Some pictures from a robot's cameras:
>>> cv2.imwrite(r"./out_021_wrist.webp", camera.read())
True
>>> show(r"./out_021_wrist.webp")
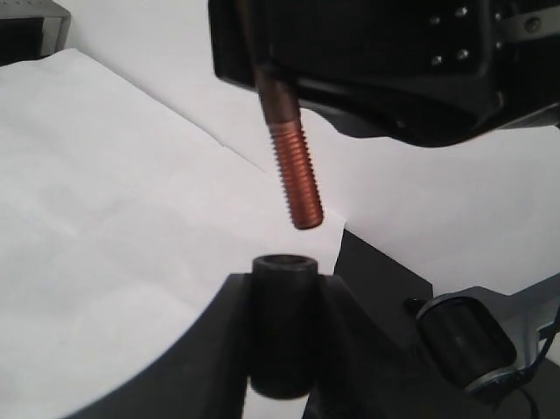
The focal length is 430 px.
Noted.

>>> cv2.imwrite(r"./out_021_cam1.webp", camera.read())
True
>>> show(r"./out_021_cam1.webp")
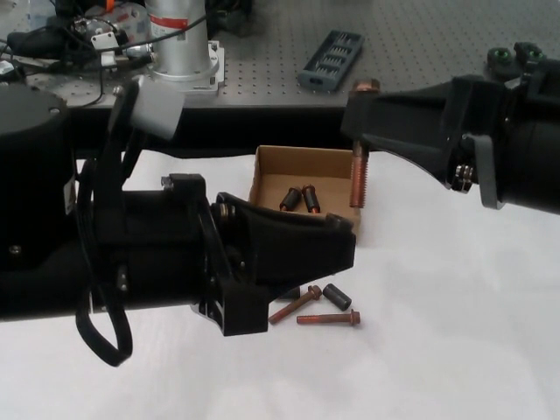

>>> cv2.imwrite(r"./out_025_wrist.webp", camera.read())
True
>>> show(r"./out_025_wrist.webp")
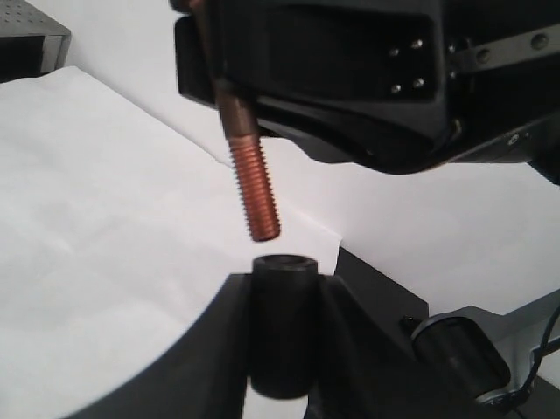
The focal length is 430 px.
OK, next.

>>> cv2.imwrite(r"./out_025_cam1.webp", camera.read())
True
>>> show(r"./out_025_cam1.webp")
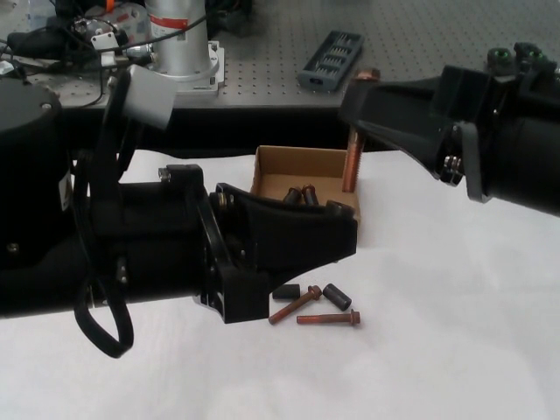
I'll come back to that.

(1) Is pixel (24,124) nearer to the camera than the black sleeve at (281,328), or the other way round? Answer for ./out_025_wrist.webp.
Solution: The black sleeve at (281,328)
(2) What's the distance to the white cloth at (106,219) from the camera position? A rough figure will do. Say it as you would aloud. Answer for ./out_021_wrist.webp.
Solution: Forty-nine centimetres
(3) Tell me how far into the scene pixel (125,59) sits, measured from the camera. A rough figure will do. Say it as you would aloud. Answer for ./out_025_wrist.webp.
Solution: Seventy-three centimetres
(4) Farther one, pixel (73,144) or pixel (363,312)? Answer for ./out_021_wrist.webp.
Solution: Pixel (73,144)
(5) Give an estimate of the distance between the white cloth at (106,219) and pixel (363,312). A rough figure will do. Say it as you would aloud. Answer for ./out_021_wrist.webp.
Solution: Forty-five centimetres
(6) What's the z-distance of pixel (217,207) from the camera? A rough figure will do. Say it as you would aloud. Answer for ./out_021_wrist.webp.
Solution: Sixty-one centimetres
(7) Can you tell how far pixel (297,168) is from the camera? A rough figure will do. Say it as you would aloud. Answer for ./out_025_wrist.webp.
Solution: Seventy-one centimetres
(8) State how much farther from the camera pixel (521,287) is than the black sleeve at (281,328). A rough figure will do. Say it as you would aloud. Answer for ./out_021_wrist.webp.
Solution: Fifty-nine centimetres
